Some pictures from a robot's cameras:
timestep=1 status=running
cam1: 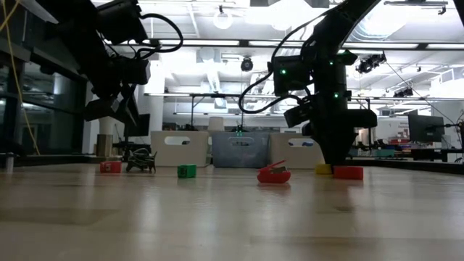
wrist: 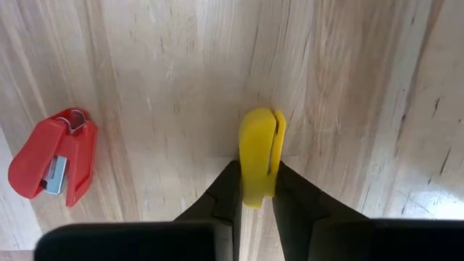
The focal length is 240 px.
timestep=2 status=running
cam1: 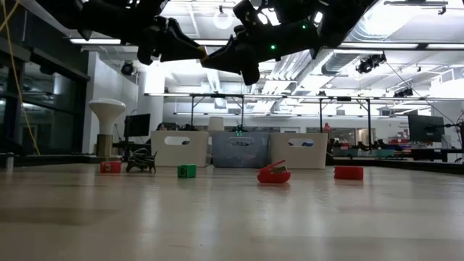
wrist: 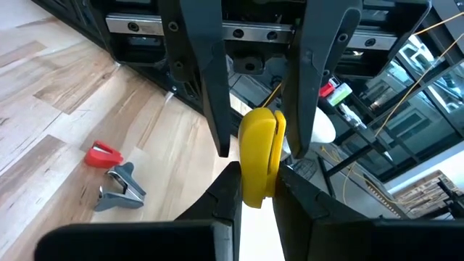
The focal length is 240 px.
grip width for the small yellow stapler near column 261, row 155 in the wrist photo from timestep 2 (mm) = 16
